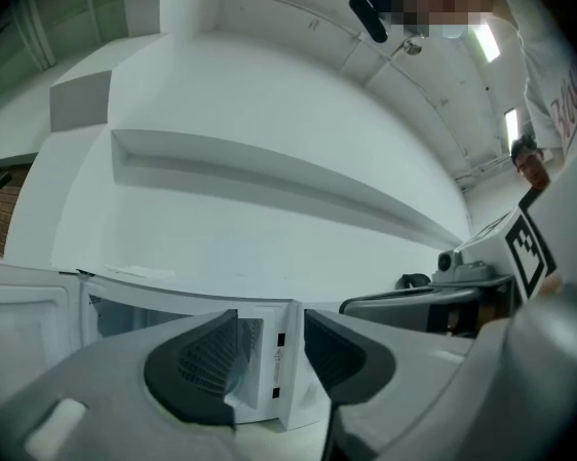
**Question:** How far from the camera would you say point (377, 139) is?
**Answer:** approx. 938 millimetres

**Question:** Estimate how far point (312, 217) lies from point (297, 284) in the physical scene.
**Answer:** approx. 314 millimetres

**Question:** Tell which is farther away: point (193, 119) or point (312, 217).
**Answer:** point (312, 217)

**Question:** Give me the depth of point (297, 284).
**Answer:** approx. 610 millimetres

